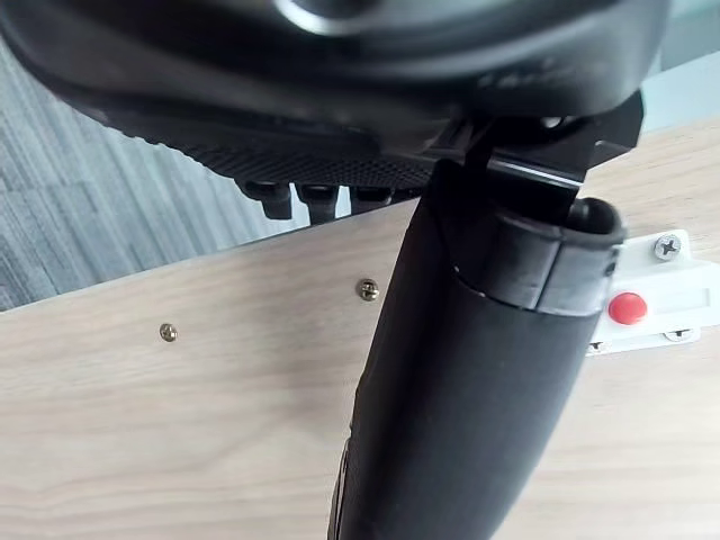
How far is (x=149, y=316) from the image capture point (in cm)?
17.7

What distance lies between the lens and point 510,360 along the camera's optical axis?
0.156 ft

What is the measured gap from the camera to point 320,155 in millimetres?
71

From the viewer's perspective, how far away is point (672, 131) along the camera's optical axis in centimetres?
10.7

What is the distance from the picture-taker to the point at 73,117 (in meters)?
0.754

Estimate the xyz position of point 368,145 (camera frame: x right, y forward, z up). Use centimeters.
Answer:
(-0.1, 6.0, 2.6)

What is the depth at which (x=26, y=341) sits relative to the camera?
0.670 feet

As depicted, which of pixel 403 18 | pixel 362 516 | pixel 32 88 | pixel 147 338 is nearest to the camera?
pixel 403 18

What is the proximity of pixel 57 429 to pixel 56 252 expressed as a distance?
2.205ft

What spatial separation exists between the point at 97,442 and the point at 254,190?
198 mm

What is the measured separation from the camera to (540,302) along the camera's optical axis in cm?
4.5

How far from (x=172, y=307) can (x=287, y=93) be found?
0.159 metres

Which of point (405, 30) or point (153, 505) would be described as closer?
point (405, 30)

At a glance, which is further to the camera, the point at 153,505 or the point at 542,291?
the point at 153,505

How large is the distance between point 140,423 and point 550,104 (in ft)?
0.772

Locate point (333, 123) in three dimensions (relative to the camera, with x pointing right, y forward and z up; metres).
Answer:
(-0.006, 0.051, 0.025)

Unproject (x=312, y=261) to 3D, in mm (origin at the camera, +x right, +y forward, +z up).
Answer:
(-27, 147, 12)

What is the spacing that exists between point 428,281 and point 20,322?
0.887 ft

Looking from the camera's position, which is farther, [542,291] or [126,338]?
[126,338]

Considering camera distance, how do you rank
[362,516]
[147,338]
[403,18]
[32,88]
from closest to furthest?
[403,18] < [362,516] < [147,338] < [32,88]

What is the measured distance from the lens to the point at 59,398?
20.4 cm

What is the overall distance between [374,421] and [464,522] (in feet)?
0.070

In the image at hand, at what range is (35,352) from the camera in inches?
8.01
